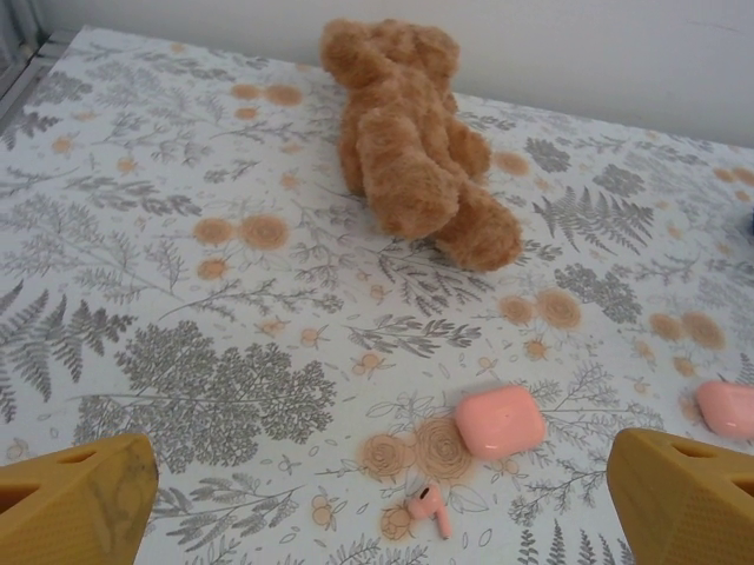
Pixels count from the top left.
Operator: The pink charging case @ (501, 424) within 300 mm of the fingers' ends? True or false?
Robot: True.
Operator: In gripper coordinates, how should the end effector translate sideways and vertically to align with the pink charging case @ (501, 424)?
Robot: Right by 82 mm / down by 144 mm.
